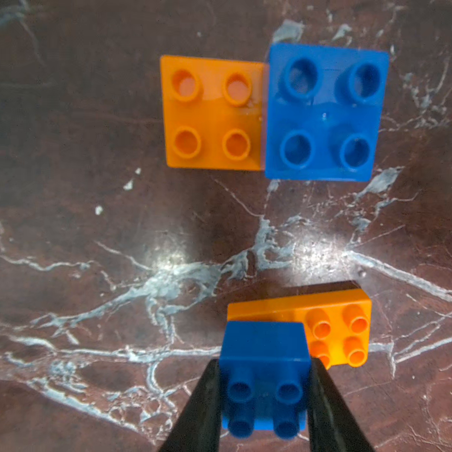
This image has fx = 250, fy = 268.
How far should the jaws open to grab the blue brick at (325, 93)? Reply in plain English. -> It measures about 3.3 centimetres.
